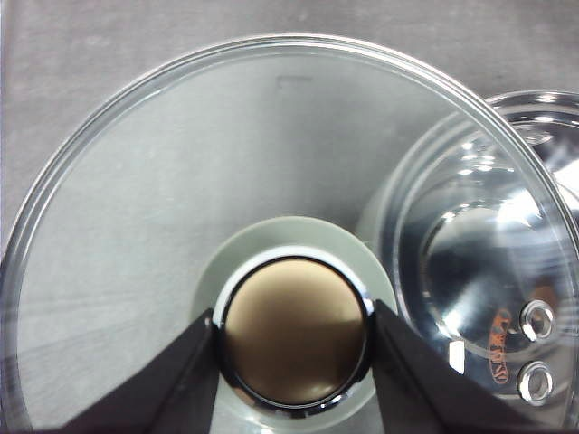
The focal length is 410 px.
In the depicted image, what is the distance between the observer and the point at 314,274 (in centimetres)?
11.3

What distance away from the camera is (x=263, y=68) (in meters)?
0.471

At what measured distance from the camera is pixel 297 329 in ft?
0.359

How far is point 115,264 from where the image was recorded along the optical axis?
410mm

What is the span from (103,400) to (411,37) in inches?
18.82

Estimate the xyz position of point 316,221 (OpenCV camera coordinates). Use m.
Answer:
(0.005, 0.002, 0.131)

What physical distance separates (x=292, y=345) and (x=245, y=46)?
0.126 metres

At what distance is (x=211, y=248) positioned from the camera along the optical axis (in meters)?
0.411

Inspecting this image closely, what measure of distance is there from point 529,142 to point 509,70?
6.68 inches

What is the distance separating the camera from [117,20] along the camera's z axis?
0.483 meters

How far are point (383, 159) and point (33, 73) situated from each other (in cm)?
40.5

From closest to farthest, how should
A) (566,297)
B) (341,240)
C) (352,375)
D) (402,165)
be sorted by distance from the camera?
(352,375) < (341,240) < (566,297) < (402,165)

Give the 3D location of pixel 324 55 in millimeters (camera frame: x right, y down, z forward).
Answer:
(10, -71, 181)

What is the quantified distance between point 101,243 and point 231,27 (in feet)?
0.914

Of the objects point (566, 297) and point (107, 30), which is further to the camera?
point (107, 30)

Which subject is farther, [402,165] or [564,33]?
[564,33]

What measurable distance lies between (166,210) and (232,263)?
1.049ft

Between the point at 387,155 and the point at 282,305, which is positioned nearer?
the point at 282,305

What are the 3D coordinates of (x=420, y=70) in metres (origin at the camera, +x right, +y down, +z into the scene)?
(0.051, -0.062, 0.175)

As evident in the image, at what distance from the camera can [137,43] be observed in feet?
1.553

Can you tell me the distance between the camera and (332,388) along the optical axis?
108 millimetres

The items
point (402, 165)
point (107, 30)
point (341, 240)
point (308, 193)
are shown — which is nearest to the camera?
point (341, 240)

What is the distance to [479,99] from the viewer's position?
17.6cm
